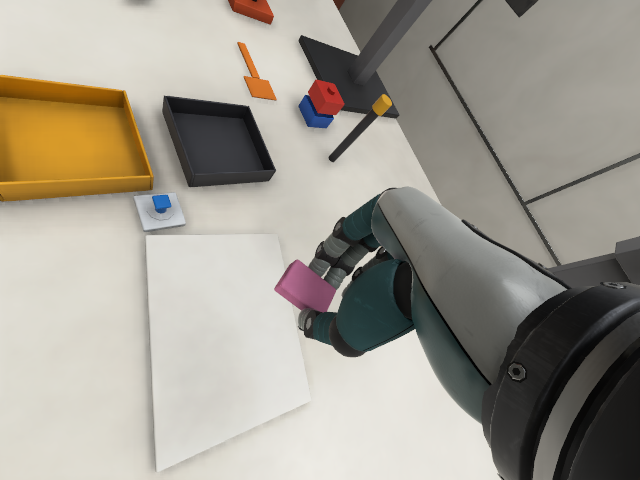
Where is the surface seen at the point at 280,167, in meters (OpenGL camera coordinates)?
(-0.067, 0.122, -0.436)

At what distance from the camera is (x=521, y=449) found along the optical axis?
5.2cm

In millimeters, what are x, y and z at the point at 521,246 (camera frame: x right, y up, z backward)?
(1424, -46, -1831)

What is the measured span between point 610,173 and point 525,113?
57.8cm

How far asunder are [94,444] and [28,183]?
230 millimetres

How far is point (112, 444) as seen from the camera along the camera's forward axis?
218mm

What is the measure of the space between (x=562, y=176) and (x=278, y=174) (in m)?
1.975

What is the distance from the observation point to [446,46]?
6.297 ft

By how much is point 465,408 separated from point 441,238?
2.00 inches

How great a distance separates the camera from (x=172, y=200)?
0.312 meters

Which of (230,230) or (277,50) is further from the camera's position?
(277,50)

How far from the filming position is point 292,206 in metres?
0.419

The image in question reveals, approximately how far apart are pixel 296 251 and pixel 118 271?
0.212m

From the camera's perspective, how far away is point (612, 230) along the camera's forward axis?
4.886ft

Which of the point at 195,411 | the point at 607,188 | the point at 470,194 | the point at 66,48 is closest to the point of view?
the point at 195,411

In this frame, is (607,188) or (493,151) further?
(493,151)

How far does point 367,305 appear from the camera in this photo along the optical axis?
0.101m

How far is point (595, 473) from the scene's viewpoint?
4.1 cm

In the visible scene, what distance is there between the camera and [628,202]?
4.669 feet

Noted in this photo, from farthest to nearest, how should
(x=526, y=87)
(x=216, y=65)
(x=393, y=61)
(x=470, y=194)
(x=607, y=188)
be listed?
(x=393, y=61) → (x=470, y=194) → (x=526, y=87) → (x=607, y=188) → (x=216, y=65)

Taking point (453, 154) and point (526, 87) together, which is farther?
point (453, 154)

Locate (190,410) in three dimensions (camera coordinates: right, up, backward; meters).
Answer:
(-0.124, -0.163, -0.247)

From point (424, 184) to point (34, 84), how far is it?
71.3cm
